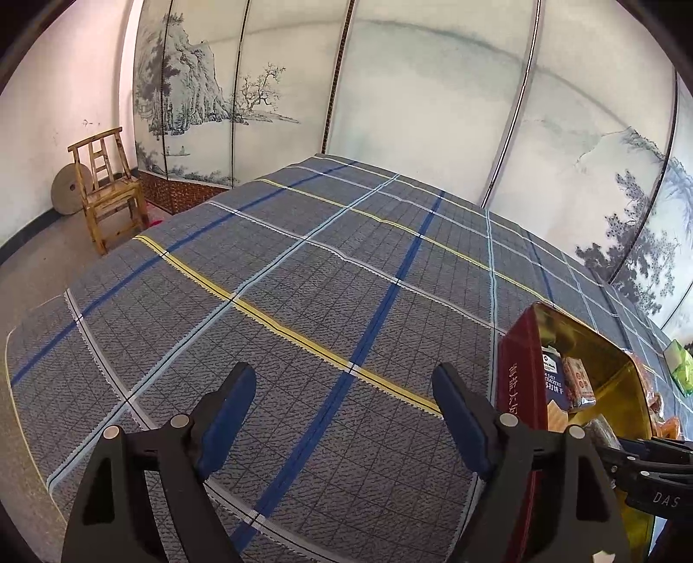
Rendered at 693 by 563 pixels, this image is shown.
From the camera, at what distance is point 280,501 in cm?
10.0

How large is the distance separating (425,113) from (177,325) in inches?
28.14

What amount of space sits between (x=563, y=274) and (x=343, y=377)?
0.452m

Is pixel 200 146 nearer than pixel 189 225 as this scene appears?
No

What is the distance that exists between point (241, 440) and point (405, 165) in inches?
29.11

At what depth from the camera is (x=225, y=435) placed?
0.232 feet

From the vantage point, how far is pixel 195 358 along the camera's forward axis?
150mm

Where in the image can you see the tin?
(517, 381)

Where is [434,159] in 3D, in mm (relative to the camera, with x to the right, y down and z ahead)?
(242, -365, 626)

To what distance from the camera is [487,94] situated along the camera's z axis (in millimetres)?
453

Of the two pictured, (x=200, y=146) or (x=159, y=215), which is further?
(x=159, y=215)

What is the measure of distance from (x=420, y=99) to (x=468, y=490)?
0.767 metres

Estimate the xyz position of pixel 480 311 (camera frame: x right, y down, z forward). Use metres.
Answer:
(0.132, 0.017, 0.237)

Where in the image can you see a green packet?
(680, 368)

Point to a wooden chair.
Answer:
(108, 190)

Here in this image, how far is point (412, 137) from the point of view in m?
0.614

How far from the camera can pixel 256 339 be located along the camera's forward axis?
6.77 inches

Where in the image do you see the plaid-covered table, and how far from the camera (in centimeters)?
[302, 282], 22.3 centimeters

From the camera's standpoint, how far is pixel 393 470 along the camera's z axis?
12.2cm

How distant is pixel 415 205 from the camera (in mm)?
410

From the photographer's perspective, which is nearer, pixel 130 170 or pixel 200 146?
pixel 200 146
